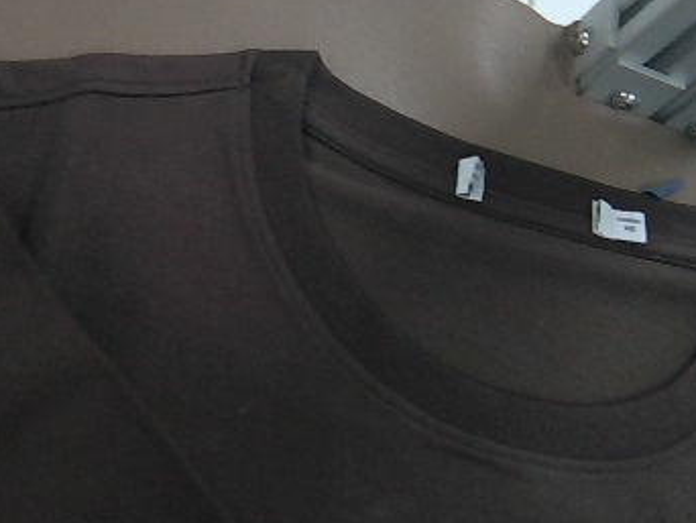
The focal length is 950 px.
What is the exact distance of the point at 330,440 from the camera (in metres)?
0.288

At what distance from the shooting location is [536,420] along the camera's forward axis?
326 mm

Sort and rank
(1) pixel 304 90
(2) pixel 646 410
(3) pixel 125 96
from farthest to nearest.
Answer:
(2) pixel 646 410
(1) pixel 304 90
(3) pixel 125 96

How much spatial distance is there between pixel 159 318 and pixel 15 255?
0.150 feet

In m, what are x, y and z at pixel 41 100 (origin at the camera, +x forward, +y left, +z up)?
(0.283, 0.094, 0.050)

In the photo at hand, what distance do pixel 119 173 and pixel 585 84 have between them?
0.205 metres

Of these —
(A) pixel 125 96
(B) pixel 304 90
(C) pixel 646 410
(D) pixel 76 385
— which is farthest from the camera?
(C) pixel 646 410

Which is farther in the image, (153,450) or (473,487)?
(473,487)

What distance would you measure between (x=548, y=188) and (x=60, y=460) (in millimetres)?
211

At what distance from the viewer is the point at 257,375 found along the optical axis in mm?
285

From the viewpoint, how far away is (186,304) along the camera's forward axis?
0.283 m

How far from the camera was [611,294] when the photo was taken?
36.5cm

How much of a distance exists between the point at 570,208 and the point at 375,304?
0.100 metres

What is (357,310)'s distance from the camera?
1.017 feet

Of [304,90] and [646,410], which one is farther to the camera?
[646,410]

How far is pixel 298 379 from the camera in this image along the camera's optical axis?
0.291 m

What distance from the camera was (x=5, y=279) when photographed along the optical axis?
0.259m

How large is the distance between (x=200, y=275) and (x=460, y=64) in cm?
14.4

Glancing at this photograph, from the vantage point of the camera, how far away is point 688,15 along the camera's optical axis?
360 mm

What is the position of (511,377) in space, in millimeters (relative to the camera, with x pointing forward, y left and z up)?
(330, -55, -39)

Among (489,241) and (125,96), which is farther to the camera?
(489,241)

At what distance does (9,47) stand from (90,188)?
5.1 cm

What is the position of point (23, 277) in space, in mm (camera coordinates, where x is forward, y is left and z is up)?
(262, 92, -5)
